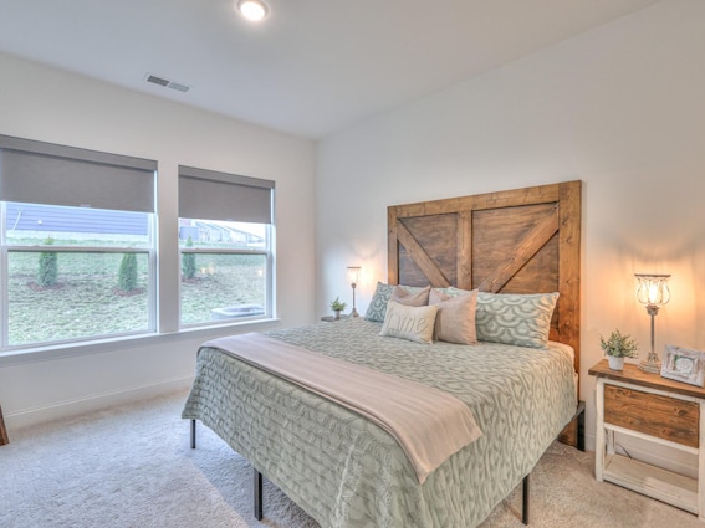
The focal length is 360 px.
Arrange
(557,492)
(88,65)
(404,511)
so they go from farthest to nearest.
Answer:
(88,65) > (557,492) > (404,511)

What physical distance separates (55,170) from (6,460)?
7.02 feet

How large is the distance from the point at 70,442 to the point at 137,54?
2.87 metres

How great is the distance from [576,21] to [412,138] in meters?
1.51

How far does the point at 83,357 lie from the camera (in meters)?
3.02

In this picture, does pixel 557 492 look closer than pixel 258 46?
Yes

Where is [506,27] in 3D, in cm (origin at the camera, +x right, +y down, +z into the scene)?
(103, -157, 238)

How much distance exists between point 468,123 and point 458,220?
2.76ft

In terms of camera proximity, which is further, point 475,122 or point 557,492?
point 475,122

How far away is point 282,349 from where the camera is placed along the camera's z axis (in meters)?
2.21

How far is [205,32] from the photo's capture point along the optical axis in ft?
7.90

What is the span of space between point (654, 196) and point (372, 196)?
2402 millimetres

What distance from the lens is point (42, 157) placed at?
2872 mm

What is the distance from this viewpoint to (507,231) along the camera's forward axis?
284 centimetres

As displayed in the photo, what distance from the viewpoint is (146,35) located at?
7.97ft

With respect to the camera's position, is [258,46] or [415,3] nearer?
[415,3]

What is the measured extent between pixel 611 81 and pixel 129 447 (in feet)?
13.4

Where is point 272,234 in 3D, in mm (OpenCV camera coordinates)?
(-969, -364, 4347)

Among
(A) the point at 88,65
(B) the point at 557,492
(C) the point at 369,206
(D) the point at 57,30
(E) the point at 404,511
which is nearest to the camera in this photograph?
(E) the point at 404,511

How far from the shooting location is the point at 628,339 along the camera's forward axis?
7.55 ft

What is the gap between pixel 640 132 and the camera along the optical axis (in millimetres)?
2259

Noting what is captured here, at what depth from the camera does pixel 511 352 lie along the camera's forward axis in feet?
7.22

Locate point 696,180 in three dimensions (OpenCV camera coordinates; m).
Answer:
(2.00, -0.48, 2.08)
